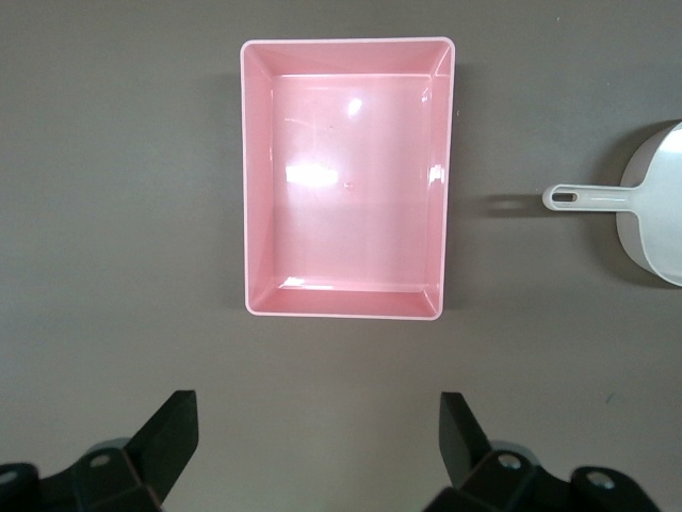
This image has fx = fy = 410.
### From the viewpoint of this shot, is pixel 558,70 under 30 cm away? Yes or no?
No

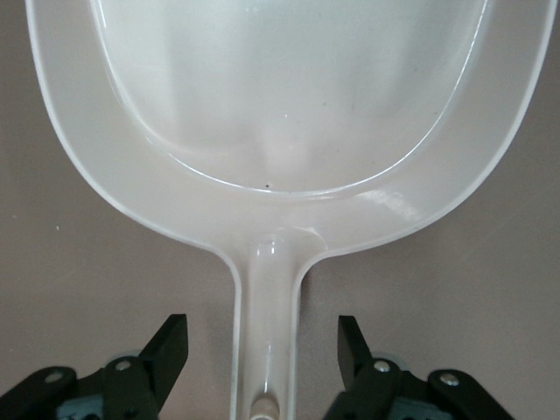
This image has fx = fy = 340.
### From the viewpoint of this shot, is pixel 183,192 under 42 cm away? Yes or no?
Yes

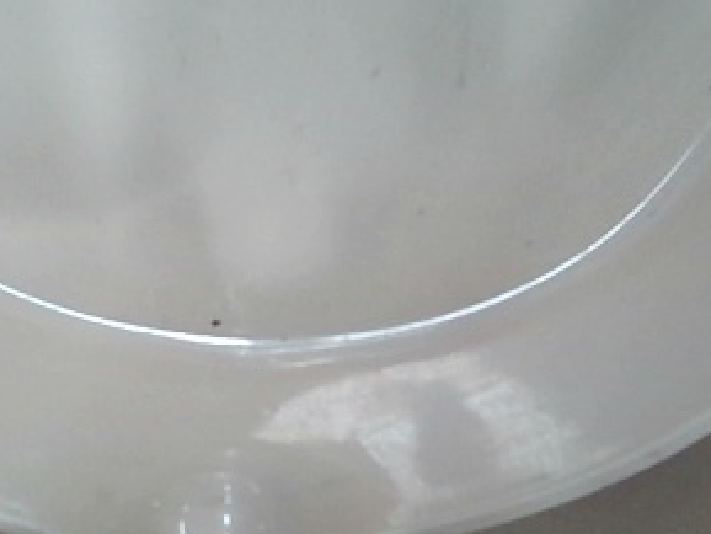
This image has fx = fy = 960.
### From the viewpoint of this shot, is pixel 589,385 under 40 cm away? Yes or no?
Yes

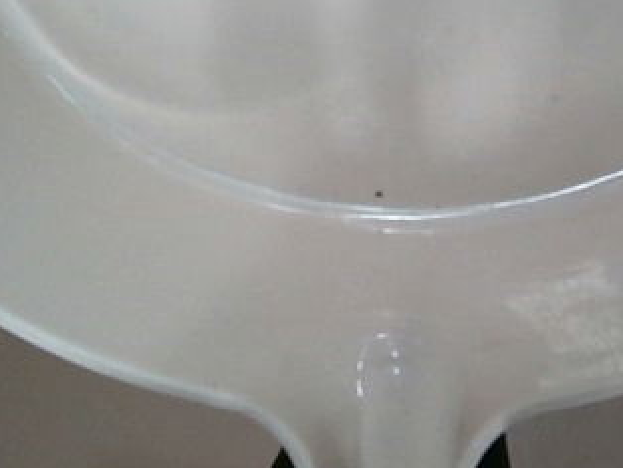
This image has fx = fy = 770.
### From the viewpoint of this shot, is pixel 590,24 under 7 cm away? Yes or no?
No

